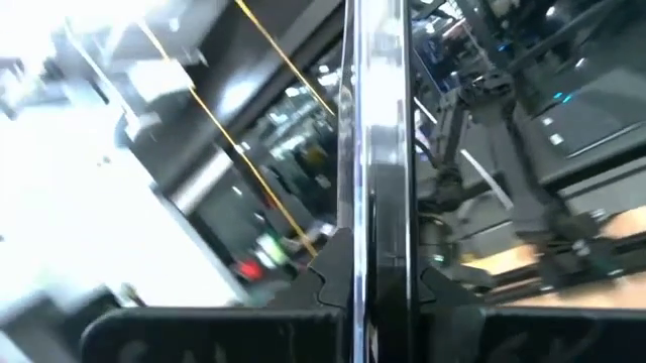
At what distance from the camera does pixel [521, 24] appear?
276.6 cm

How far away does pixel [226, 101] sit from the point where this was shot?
357.3 cm

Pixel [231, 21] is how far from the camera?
337.6 cm

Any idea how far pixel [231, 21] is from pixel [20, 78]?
191.6 cm

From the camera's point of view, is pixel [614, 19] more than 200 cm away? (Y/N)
Y

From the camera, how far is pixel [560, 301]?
59.3 cm

